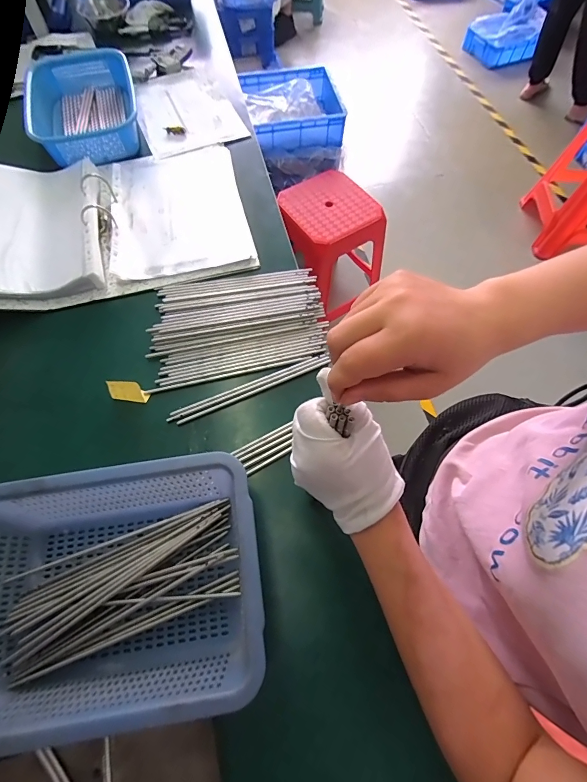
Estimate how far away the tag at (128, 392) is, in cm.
54.4
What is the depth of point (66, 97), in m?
0.71
